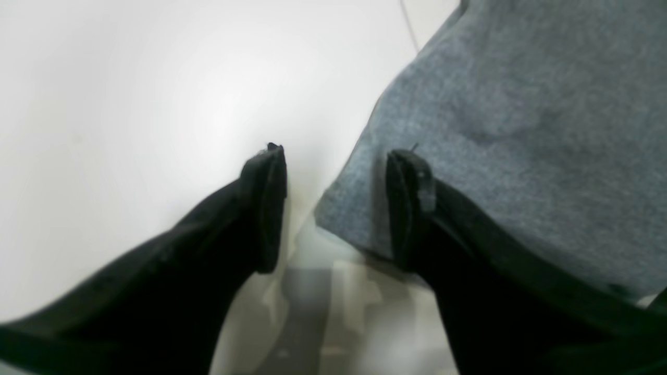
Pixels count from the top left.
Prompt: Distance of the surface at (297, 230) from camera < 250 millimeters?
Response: Yep.

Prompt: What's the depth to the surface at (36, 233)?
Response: 119 millimeters.

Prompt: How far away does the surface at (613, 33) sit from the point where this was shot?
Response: 145 millimeters.

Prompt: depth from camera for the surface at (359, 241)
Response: 145 millimeters.

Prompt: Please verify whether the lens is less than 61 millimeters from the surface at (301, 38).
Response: Nope.

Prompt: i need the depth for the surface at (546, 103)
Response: 136 millimeters.

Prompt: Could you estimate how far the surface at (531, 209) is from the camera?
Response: 138 millimeters.

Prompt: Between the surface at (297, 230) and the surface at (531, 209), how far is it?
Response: 116 millimeters.

